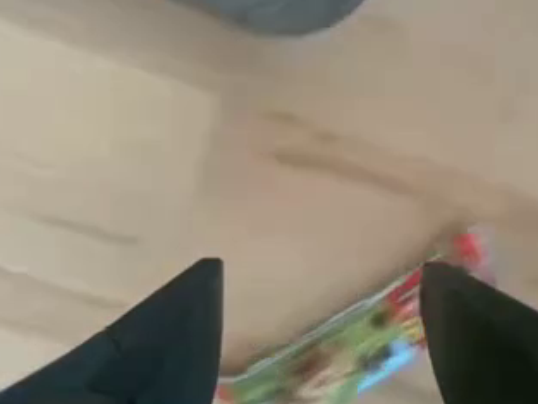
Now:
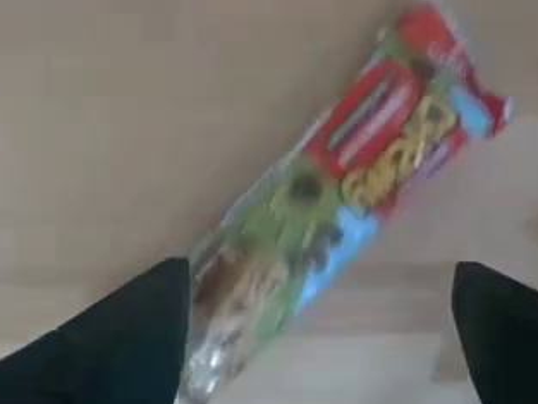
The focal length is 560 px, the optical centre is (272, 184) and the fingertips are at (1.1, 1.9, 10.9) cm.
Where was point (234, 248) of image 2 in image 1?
[331, 344]
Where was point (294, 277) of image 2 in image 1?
[359, 373]
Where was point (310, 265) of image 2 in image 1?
[369, 369]
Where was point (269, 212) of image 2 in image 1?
[358, 327]
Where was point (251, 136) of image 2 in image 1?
[351, 280]
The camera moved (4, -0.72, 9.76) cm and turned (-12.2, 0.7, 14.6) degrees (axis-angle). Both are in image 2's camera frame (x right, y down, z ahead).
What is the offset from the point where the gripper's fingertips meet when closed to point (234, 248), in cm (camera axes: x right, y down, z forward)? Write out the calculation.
In image 1: (331, 344)
Lens distortion: small
Corrected for the turn = (331, 344) rotated by (12.2, -0.7, -14.6) degrees = (345, 204)
Shift in x = 345 - 234 = 111 px
Pixels from centre = 345 - 272 = 73 px
Depth = (focal length * move right - pixels from centre * move ahead) / shift = (560 * 4 - 73 * 9.76) / 111 = (2240 - 712.48) / 111 = 1527.52 / 111 = 13.8 cm
Right of the camera = (x - centre x) * depth / focal length = (234 - 272) * 13.8 / 560 = -0.9 cm
Down from the camera = (y - centre y) * depth / focal length = (248 - 184) * 13.8 / 560 = 1.6 cm
From the fingertips = (right, down, depth) - fingertips = (-0.9, 1.6, 13.8) - (1.1, 1.9, 10.9) = (-2.0, -0.3, 2.9) cm
Between the fingers? no
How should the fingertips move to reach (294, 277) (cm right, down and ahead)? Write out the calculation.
In image 1: (359, 373)
Lens distortion: small
Corrected for the turn = (359, 373) rotated by (12.2, -0.7, -14.6) degrees = (377, 223)
Shift in x = 377 - 294 = 83 px
Pixels from centre = 377 - 272 = 105 px
Depth = (focal length * move right - pixels from centre * move ahead) / shift = (560 * 4 - 105 * 9.76) / 83 = (2240 - 1024.8) / 83 = 1215.2 / 83 = 14.6 cm
Right of the camera = (x - centre x) * depth / focal length = (294 - 272) * 14.6 / 560 = 0.6 cm
Down from the camera = (y - centre y) * depth / focal length = (277 - 184) * 14.6 / 560 = 2.4 cm
From the fingertips = (right, down, depth) - fingertips = (0.6, 2.4, 14.6) - (1.1, 1.9, 10.9) = (-0.5, 0.5, 3.7) cm
Between the fingers? no
